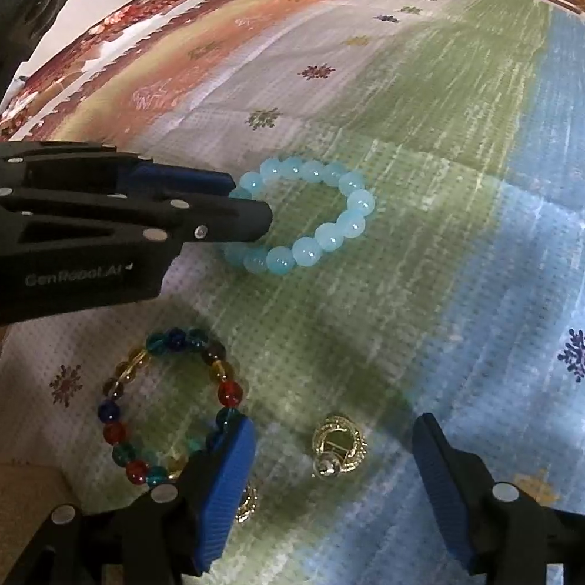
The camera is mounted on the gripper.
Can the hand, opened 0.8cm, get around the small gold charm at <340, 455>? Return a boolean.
False
